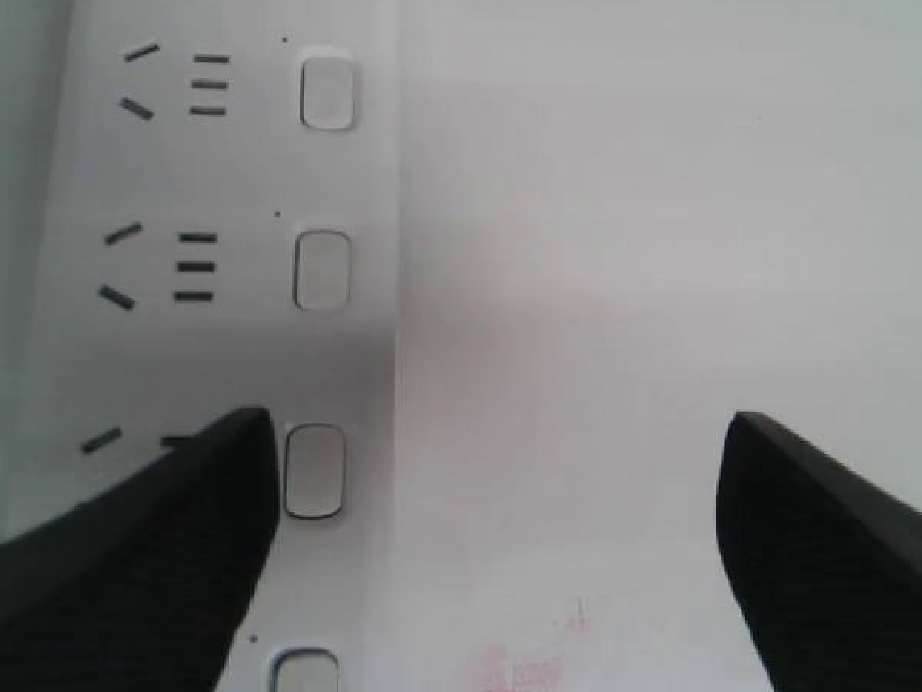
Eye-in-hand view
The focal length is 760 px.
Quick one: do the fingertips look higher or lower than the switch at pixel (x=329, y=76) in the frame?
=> Lower.
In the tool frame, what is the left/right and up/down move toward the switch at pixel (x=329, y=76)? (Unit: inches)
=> Left: 1.5 in / up: 2.3 in.
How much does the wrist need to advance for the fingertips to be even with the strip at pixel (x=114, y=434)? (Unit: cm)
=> 2.8 cm.
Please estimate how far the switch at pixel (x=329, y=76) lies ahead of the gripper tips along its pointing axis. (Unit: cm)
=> 7.8 cm.
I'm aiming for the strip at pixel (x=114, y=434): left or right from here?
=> Left.
